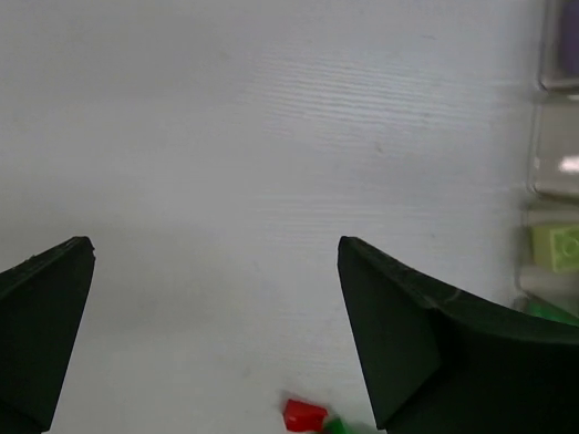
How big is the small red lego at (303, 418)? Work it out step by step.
Real size ≈ 3.2 cm
Opposite edges: (283, 413), (323, 423)
Size in the image = √((323 - 283)² + (423 - 413)²) = 41 px
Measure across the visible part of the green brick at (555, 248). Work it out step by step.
Real size ≈ 3.5 cm
Opposite edges: (555, 224), (555, 271)
Size in the image = 271 - 224 = 47 px
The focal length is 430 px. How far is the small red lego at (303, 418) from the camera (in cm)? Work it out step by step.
Depth = focal length · real size / size in the image = 430 · 3.2 / 41 = 33.6 cm
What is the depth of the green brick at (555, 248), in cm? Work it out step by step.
Depth = focal length · real size / size in the image = 430 · 3.5 / 47 = 32.0 cm
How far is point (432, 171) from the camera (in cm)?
32.8
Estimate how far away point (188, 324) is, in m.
0.333
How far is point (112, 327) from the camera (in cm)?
33.1
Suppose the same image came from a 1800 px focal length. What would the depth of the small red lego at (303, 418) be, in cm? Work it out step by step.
Depth = focal length · real size / size in the image = 1800 · 3.2 / 41 = 140.5 cm
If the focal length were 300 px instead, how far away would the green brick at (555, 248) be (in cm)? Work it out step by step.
Depth = focal length · real size / size in the image = 300 · 3.5 / 47 = 22.3 cm
